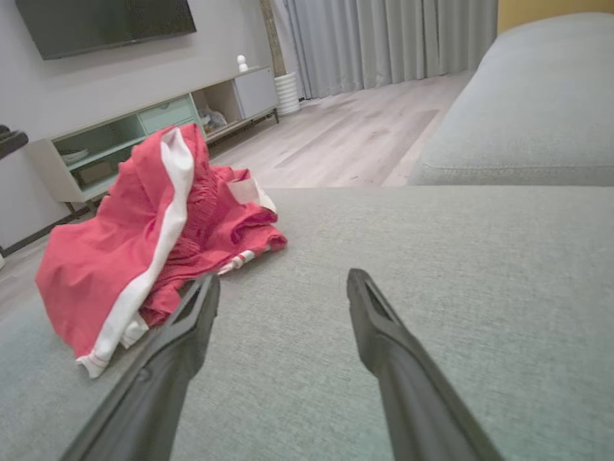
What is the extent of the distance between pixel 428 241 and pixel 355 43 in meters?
3.773

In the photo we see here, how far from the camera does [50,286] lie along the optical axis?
250 millimetres

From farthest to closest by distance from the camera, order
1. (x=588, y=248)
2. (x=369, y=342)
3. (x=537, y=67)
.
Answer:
(x=537, y=67) > (x=588, y=248) > (x=369, y=342)

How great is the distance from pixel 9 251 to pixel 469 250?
7.566ft

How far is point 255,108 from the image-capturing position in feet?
9.168

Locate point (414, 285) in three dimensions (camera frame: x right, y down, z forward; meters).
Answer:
(0.070, 0.036, 0.211)

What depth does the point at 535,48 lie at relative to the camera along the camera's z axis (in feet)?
3.418

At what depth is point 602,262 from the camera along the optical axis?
19.4 cm

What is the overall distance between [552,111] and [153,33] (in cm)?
250.9

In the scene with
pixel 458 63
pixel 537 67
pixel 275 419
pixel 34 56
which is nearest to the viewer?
pixel 275 419

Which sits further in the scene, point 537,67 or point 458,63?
point 458,63

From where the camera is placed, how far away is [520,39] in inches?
55.43

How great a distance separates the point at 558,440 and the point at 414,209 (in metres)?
0.218

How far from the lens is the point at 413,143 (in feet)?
5.522

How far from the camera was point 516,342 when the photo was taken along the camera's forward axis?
0.160m

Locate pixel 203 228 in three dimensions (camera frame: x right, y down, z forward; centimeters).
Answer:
(-10.3, -0.1, 30.8)

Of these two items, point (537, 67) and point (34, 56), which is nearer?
point (537, 67)

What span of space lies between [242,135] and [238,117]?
1.017ft

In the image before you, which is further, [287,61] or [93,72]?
[287,61]

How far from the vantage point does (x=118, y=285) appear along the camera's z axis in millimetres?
236

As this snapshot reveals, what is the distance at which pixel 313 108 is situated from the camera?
10.883ft

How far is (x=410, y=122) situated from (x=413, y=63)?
1.684 metres

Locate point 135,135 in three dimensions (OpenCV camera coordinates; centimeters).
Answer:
(-109.9, -61.0, 198.0)
